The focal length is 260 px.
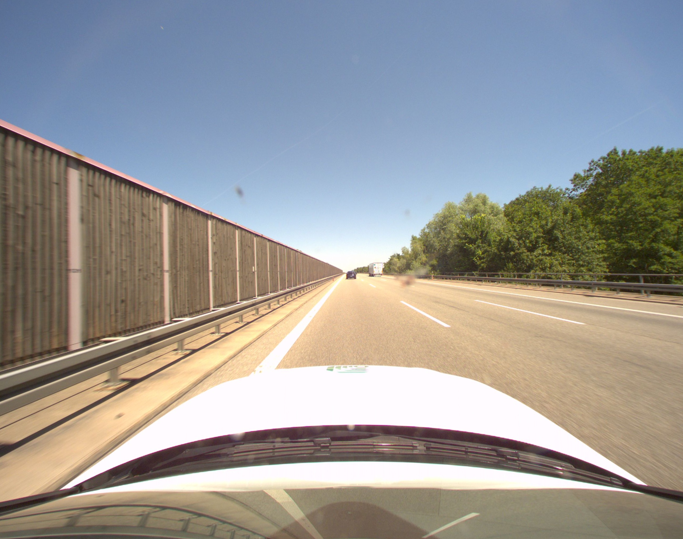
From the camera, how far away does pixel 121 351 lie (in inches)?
122

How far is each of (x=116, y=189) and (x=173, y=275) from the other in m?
2.23

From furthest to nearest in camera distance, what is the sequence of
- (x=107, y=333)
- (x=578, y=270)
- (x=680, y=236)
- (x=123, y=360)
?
(x=680, y=236), (x=578, y=270), (x=107, y=333), (x=123, y=360)

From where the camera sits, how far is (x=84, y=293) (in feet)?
13.9

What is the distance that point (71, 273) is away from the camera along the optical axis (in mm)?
4033

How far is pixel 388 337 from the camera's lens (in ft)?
19.8

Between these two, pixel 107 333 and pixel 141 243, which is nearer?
pixel 107 333

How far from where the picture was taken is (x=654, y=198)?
87.1 feet

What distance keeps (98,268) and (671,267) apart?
39.8 meters

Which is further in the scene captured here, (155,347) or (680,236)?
(680,236)

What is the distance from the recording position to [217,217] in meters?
8.56

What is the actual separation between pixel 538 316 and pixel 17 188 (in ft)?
39.4

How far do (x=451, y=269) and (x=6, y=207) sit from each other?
47.1 metres

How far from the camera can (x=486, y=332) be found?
20.8ft

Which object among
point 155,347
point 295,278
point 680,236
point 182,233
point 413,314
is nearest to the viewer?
point 155,347

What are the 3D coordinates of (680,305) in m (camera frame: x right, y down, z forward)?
(13.43, 1.40, 10.11)

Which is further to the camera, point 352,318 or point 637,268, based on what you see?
point 637,268

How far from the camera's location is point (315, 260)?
34.7m

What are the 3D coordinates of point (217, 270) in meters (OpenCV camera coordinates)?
(-4.01, 0.04, 8.45)

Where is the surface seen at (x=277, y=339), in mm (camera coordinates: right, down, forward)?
(-1455, 1566, 5922)

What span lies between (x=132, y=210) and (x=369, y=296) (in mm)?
12547

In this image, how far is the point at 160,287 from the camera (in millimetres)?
5860

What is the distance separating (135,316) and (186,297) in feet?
5.48
